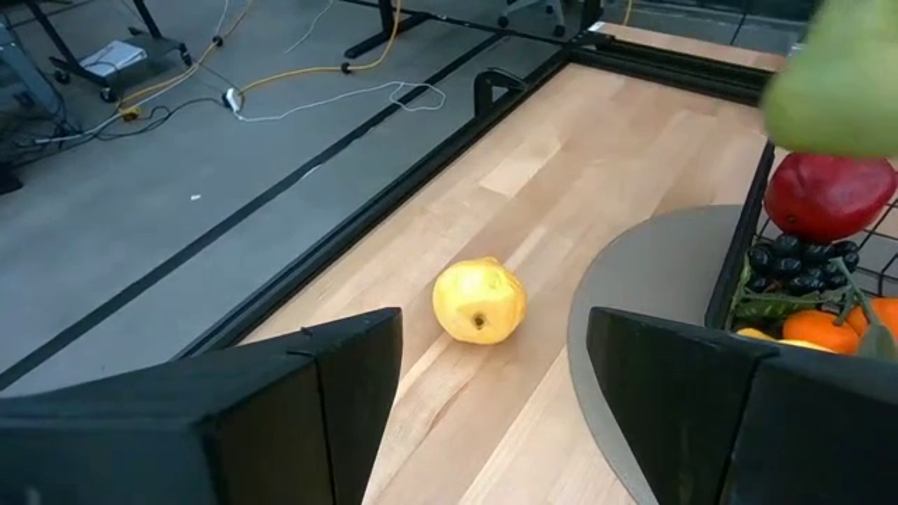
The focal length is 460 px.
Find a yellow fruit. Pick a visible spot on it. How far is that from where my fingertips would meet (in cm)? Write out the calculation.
Where the fingertips would meet: pixel (495, 337), depth ≈ 11.0 cm
Yellow fruit: pixel (479, 289), depth ≈ 39.1 cm
Ahead = object depth - fingertip depth = 39.1 - 11.0 = 28.1 cm
Right of the fingertips ≈ 1.2 cm
Down from the fingertips ≈ 0.8 cm
Straight-line distance = √(ahead² + right² + down²) = √(28.1² + 1.2² + 0.8²) = 28.1 cm
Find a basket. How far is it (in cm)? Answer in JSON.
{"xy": [874, 275], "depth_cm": 44.6}
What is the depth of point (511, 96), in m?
0.78
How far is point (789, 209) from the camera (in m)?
0.40
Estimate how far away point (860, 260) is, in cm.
46.0
